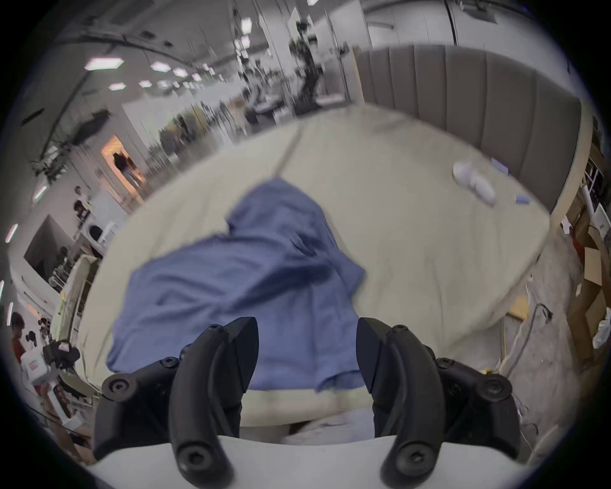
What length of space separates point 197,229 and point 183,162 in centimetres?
464.9

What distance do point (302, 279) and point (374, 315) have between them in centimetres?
11.3

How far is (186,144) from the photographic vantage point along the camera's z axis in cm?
478.1

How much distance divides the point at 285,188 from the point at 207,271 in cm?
25.7

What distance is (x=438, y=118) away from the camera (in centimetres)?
45.3

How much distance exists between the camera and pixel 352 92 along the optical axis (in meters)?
2.34

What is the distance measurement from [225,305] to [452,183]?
0.52 meters

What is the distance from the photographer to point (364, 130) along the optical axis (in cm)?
56.9

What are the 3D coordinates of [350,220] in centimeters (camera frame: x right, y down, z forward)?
(8.2, -4.5, 32.2)

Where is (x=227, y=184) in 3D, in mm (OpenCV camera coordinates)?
(-272, -210, 572)

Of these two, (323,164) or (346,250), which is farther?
(323,164)

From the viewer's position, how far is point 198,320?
0.26 m

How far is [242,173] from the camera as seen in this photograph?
595 mm

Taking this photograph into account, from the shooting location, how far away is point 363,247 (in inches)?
11.06

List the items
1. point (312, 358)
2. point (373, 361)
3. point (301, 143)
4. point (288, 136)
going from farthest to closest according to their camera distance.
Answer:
point (288, 136), point (301, 143), point (312, 358), point (373, 361)

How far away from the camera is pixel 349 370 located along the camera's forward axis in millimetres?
171

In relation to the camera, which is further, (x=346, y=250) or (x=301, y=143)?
(x=301, y=143)

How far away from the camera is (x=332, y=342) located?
0.659 ft

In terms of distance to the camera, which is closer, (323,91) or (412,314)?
(412,314)

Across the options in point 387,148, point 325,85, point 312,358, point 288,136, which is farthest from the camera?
point 325,85

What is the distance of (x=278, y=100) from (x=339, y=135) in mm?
4018

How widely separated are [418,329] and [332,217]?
9.47 inches

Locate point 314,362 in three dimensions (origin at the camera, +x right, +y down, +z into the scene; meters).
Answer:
(0.011, 0.143, 0.192)
